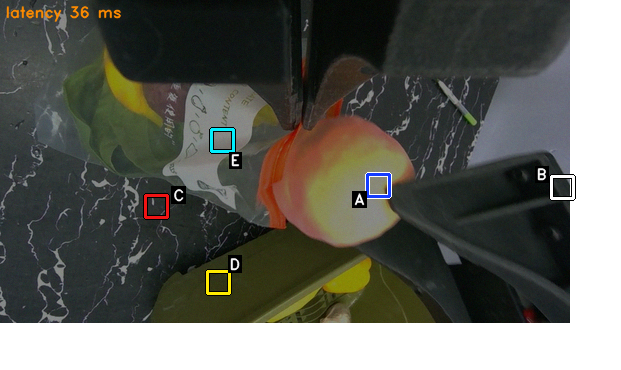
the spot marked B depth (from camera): 14 centimeters
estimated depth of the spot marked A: 14 centimeters
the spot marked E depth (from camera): 17 centimeters
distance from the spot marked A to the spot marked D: 28 centimeters
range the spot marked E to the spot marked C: 24 centimeters
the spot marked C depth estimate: 37 centimeters
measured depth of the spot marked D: 35 centimeters
